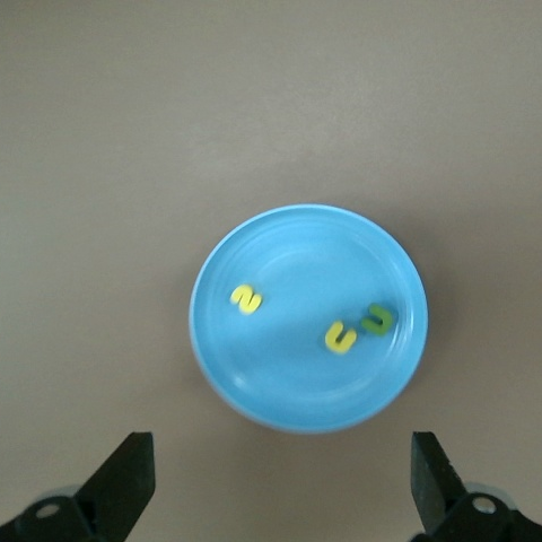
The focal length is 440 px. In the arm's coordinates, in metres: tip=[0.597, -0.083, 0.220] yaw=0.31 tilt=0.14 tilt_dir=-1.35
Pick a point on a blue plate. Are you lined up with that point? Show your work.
Blue plate: pixel (320, 262)
Going straight down, the gripper lands at: (302, 289)
Gap right in the image ≈ 0.015 m
Gap up in the image ≈ 0.024 m
Image right, in the arm's axes = (cos(yaw), sin(yaw)) = (cos(0.31), sin(0.31)) = (0.952, 0.305)
Image up, in the arm's axes = (-sin(yaw), cos(yaw)) = (-0.305, 0.952)
Move = gap right × image right + gap up × image up = 0.015 × (0.952, 0.305) + 0.024 × (-0.305, 0.952) = (0.007, 0.027) m
New position = tip + move = (0.597, -0.083) + (0.007, 0.027) = (0.604, -0.056) m
Distance to move = √(0.007² + 0.027²) = 0.028 m
Lined up (within 0.02 m)? 0.028 ≥ 0.02, so no
